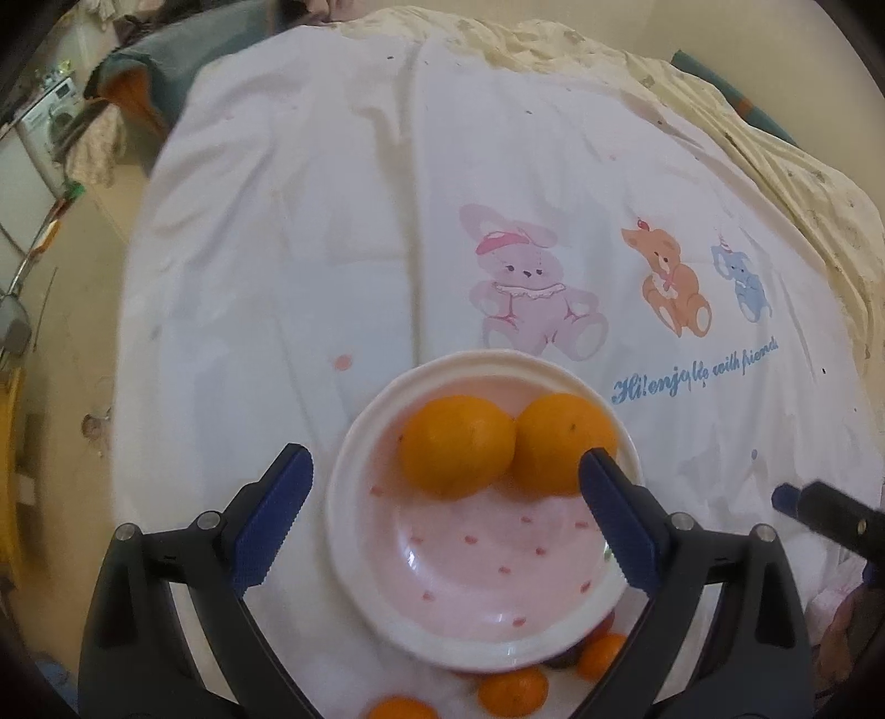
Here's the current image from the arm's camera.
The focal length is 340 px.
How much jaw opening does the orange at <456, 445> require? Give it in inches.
2.4 in
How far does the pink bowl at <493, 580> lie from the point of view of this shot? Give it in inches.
6.9 in
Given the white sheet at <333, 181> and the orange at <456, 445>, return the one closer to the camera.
the orange
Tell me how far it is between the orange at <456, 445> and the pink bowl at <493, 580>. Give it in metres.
0.099 m
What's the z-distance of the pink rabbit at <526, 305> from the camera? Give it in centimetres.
25.5 cm
